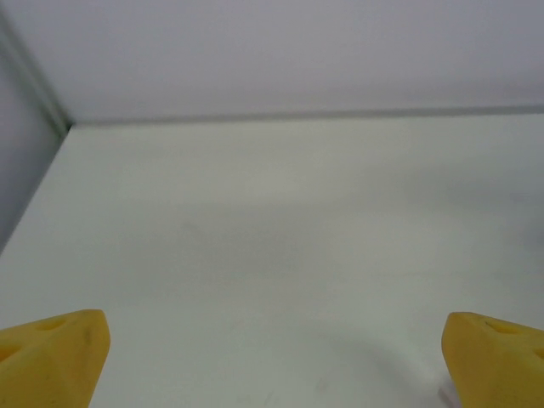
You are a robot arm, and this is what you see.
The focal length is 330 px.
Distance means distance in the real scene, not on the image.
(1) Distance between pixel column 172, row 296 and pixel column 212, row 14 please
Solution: roughly 0.359 metres
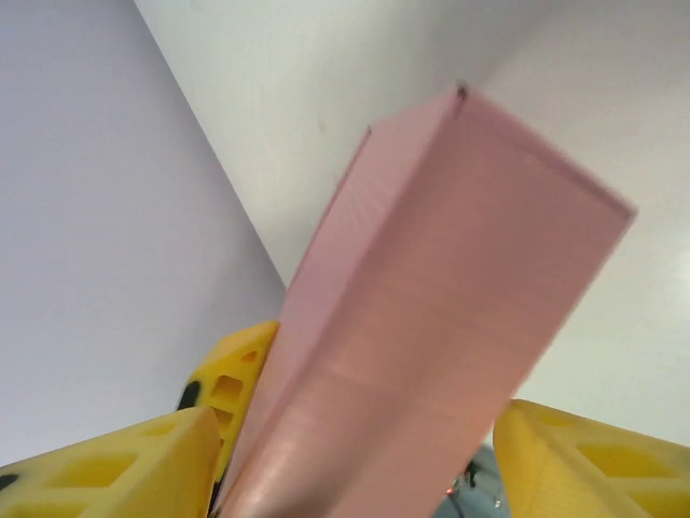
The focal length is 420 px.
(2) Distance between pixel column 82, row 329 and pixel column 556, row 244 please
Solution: roughly 0.637 metres
